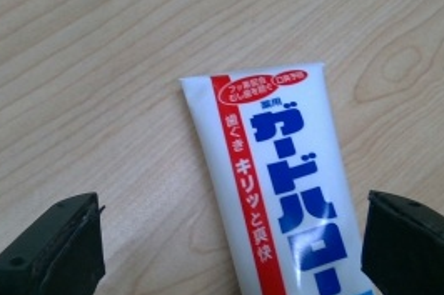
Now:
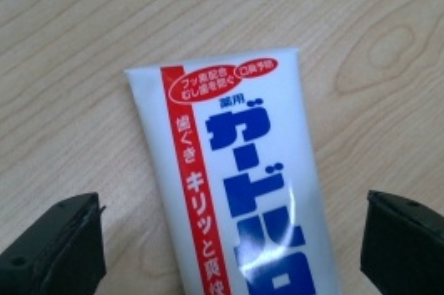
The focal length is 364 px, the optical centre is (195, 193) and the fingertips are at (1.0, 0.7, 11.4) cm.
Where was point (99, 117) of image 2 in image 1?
[155, 117]
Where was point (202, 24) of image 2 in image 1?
[241, 43]
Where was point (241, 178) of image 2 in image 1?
[281, 164]
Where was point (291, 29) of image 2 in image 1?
[316, 48]
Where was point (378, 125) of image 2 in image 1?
[392, 129]
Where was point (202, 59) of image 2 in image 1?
[243, 70]
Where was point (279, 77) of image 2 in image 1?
[309, 85]
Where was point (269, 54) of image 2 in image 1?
[300, 67]
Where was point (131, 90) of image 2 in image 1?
[184, 95]
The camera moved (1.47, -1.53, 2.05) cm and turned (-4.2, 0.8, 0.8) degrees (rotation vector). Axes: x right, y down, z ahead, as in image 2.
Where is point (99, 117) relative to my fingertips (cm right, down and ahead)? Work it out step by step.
Match in image 1: (155, 117)
Lens distortion: small
Corrected for the turn = (155, 117) rotated by (4.2, -0.8, -0.8) degrees = (148, 89)
Parallax in x = 148 − 99 = 49 px
Pixels from centre = 148 − 195 = -47 px
Depth = (focal length × move right − pixels from centre × move ahead) / parallax = (364 × 1.47 − (-47) × 2.05) / 49 = (535.08 − (-96.35)) / 49 = 631.43 / 49 = 12.9 cm
Right of the camera = (x − centre x) × depth / focal length = (99 − 195) × 12.9 / 364 = -3.4 cm
Down from the camera = (y − centre y) × depth / focal length = (117 − 193) × 12.9 / 364 = -2.7 cm
From the fingertips = (right, down, depth) − fingertips = (-3.4, -2.7, 12.9) − (1.0, 0.7, 11.4) = (-4.4, -3.4, 1.5) cm
Would the fingertips close on that exact spot? no
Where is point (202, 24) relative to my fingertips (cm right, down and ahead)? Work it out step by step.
Match in image 1: (241, 43)
Lens distortion: small
Corrected for the turn = (241, 43) rotated by (4.2, -0.8, -0.8) degrees = (235, 10)
Parallax in x = 235 − 202 = 33 px
Pixels from centre = 235 − 195 = 40 px
Depth = (focal length × move right − pixels from centre × move ahead) / parallax = (364 × 1.47 − 40 × 2.05) / 33 = (535.08 − 82) / 33 = 453.08 / 33 = 13.7 cm
Right of the camera = (x − centre x) × depth / focal length = (202 − 195) × 13.7 / 364 = 0.3 cm
Down from the camera = (y − centre y) × depth / focal length = (24 − 193) × 13.7 / 364 = -6.4 cm
From the fingertips = (right, down, depth) − fingertips = (0.3, -6.4, 13.7) − (1.0, 0.7, 11.4) = (-0.7, -7.1, 2.3) cm
Would the fingertips close on that exact spot? no
